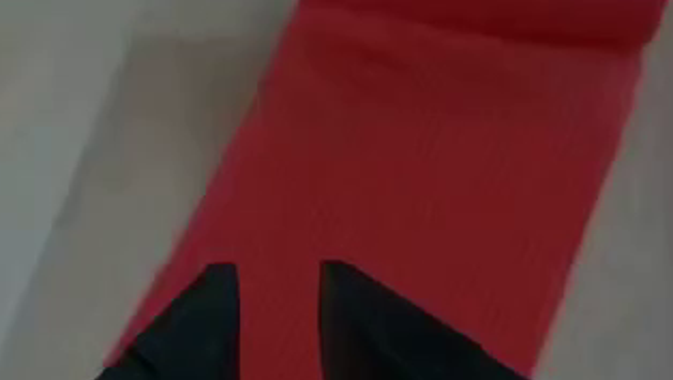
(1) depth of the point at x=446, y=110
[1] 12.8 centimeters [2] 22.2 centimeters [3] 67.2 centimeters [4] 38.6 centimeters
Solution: 2
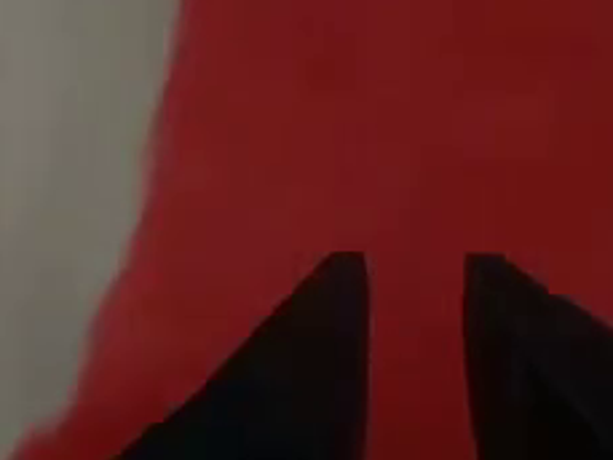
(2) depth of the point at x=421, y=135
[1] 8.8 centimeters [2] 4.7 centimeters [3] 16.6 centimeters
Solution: 3
